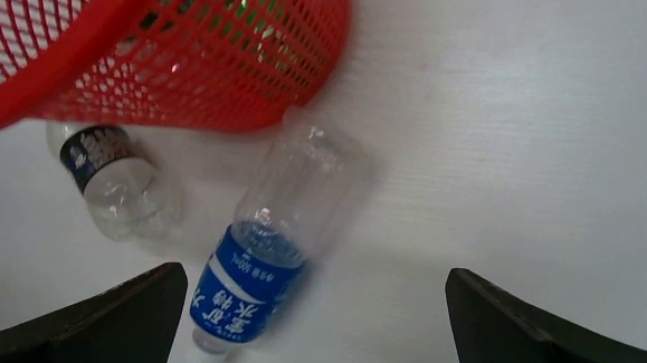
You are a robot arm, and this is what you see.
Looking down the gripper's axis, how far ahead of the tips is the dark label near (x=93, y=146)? 7.5 in
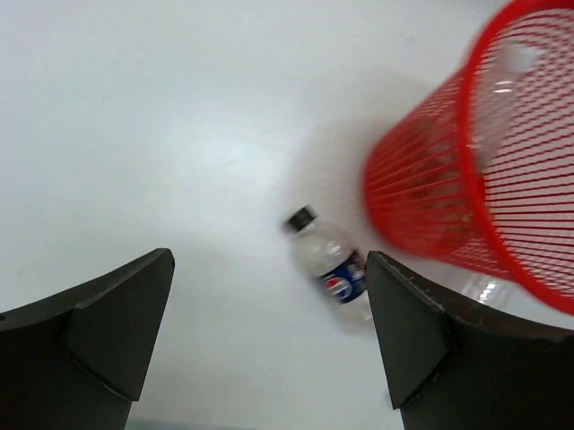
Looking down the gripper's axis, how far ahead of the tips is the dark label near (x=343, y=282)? 4.1 in
